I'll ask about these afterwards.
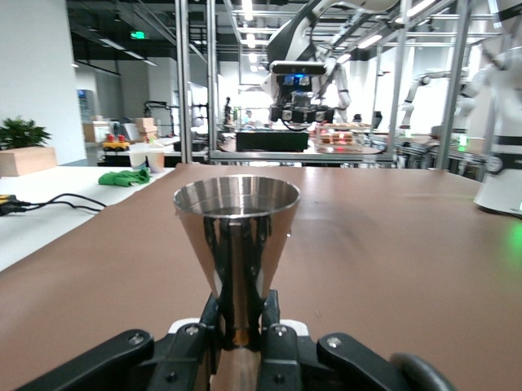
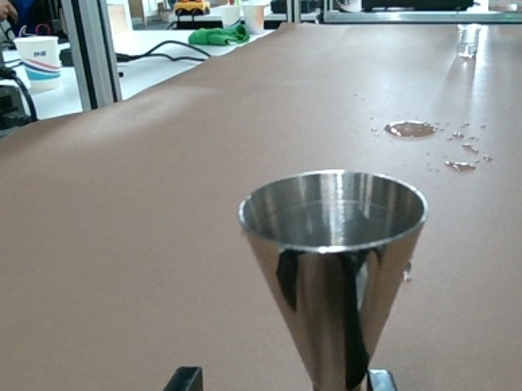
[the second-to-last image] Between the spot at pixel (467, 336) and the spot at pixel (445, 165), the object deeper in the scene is the spot at pixel (445, 165).
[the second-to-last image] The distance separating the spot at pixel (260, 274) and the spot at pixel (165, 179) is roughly 109.8 cm.
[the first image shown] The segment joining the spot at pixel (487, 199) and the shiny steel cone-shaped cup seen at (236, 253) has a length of 90.1 cm.
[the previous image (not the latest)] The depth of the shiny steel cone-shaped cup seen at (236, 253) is 10.6 cm.
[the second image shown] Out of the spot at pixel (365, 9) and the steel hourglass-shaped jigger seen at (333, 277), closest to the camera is the steel hourglass-shaped jigger seen at (333, 277).
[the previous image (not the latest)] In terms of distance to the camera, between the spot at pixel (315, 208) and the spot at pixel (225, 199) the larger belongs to the spot at pixel (315, 208).
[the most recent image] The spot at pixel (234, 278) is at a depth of 32.3 cm.
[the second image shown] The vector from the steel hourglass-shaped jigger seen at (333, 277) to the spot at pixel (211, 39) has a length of 142.2 cm.
